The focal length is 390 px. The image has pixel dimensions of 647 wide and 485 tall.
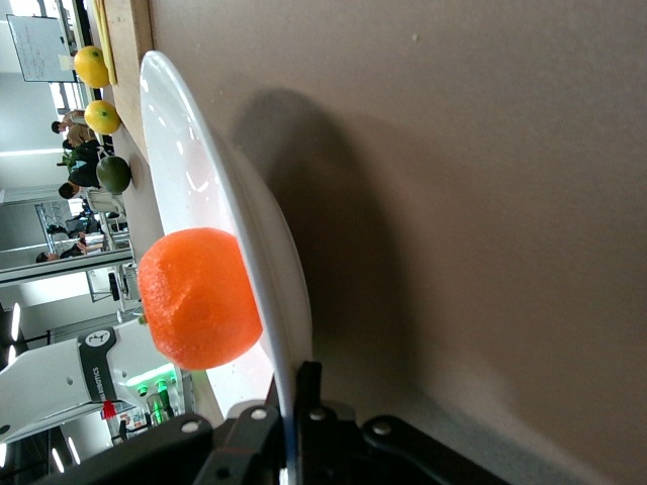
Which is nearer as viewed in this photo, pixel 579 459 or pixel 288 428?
pixel 579 459

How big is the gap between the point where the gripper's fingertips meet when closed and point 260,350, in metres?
0.068

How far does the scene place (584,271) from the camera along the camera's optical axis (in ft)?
0.265

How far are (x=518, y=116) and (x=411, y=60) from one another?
3.8cm

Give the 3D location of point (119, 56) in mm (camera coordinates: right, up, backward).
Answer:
(-284, 259, -533)

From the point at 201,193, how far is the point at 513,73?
0.650 ft

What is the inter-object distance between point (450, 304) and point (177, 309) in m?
0.114

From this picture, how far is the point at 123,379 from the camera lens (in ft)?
2.072

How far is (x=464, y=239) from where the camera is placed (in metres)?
0.106

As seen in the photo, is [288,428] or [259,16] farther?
[259,16]

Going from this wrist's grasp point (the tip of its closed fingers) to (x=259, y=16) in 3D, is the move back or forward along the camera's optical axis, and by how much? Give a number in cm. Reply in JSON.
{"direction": "forward", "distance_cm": 2.1}

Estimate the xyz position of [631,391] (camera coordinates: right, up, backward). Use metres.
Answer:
(0.061, -0.029, -0.077)

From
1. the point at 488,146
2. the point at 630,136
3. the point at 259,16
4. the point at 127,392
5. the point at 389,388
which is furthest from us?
the point at 127,392

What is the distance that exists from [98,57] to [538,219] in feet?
2.778

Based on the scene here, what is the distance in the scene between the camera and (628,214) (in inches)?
2.84

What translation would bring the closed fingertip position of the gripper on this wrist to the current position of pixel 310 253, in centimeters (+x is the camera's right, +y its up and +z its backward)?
(0.4, 5.6, -2.1)

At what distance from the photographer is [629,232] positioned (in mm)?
73

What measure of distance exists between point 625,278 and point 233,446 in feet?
0.318

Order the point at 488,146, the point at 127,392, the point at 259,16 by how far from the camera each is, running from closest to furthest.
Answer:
the point at 488,146
the point at 259,16
the point at 127,392

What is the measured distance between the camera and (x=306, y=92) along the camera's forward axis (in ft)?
0.529

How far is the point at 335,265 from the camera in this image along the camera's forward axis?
168mm

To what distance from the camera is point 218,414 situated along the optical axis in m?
0.493

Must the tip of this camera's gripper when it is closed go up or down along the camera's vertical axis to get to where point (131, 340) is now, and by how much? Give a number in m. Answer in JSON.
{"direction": "down", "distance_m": 0.102}

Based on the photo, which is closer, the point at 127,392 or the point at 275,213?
the point at 275,213

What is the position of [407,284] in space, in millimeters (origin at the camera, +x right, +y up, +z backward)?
(27, -13, -130)

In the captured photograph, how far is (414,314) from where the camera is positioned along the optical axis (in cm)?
13.0

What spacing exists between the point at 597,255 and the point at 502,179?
0.086 feet
